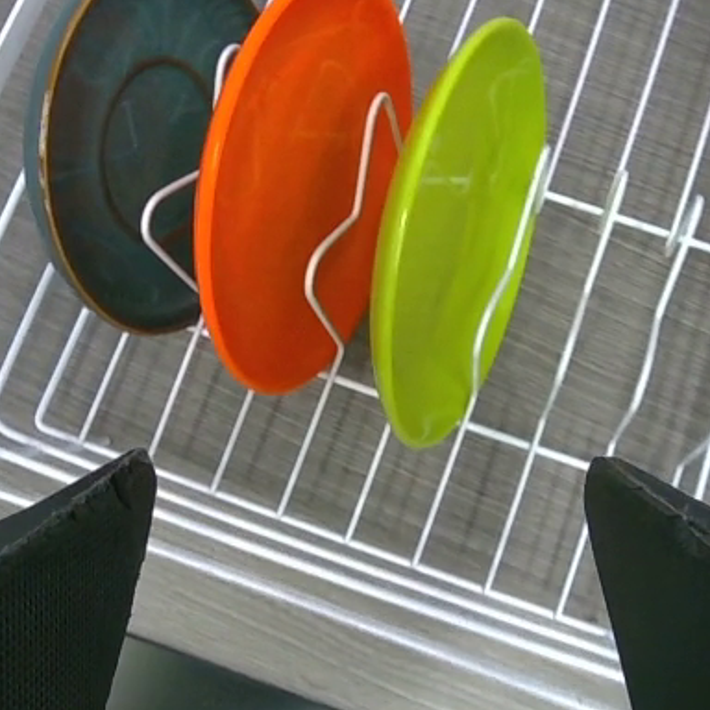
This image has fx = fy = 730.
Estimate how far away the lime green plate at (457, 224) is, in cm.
23.0
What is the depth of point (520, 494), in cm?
32.0
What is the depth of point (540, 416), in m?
0.327
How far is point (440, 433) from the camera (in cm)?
27.3
